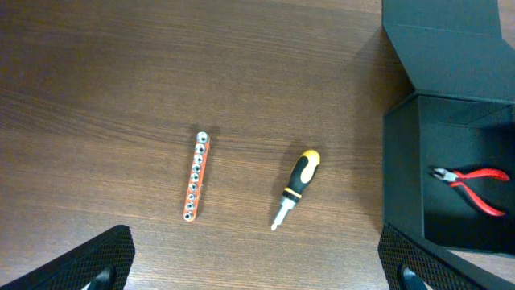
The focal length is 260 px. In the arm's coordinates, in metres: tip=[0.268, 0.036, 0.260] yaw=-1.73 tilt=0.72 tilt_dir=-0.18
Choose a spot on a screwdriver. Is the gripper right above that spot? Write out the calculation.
Screwdriver: pixel (306, 165)
Where the gripper would land: (253, 221)
Error right in the image ≈ 0.070 m
Error up in the image ≈ 0.072 m
Image right, in the arm's axes = (cos(yaw), sin(yaw)) = (cos(-1.73), sin(-1.73)) = (-0.159, -0.987)
Image up, in the arm's axes = (-sin(yaw), cos(yaw)) = (0.987, -0.159)
Move = error right × image right + error up × image up = 0.070 × (-0.159, -0.987) + 0.072 × (0.987, -0.159) = (0.060, -0.081) m
Target = tip + move = (0.268, 0.036) + (0.060, -0.081) = (0.328, -0.045) m
Distance to move = √(0.060² + (-0.081)²) = 0.101 m
Lined up (within 0.02 m)? 0.101 ≥ 0.02, so no
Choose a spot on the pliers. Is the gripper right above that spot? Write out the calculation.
Pliers: pixel (455, 177)
Where the gripper would land: (253, 221)
Error right in the image ≈ 0.291 m
Error up in the image ≈ 0.062 m
Image right, in the arm's axes = (cos(yaw), sin(yaw)) = (cos(-1.73), sin(-1.73)) = (-0.159, -0.987)
Image up, in the arm's axes = (-sin(yaw), cos(yaw)) = (0.987, -0.159)
Move = error right × image right + error up × image up = 0.291 × (-0.159, -0.987) + 0.062 × (0.987, -0.159) = (0.015, -0.297) m
Target = tip + move = (0.268, 0.036) + (0.015, -0.297) = (0.283, -0.261) m
Distance to move = √(0.015² + (-0.297)²) = 0.297 m
Lined up (within 0.02 m)? 0.297 ≥ 0.02, so no
